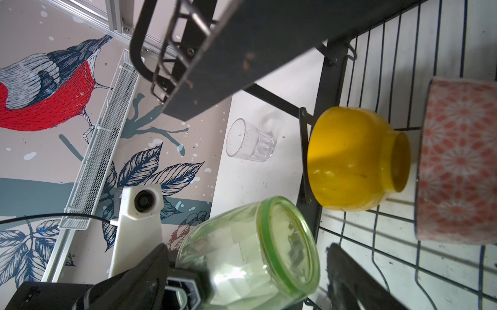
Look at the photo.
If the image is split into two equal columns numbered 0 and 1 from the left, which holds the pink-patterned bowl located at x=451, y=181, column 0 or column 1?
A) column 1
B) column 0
A

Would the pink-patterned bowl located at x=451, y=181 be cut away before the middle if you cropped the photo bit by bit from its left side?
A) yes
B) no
B

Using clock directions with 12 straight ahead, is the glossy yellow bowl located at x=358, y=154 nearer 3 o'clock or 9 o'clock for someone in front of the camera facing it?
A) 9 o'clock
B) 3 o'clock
A

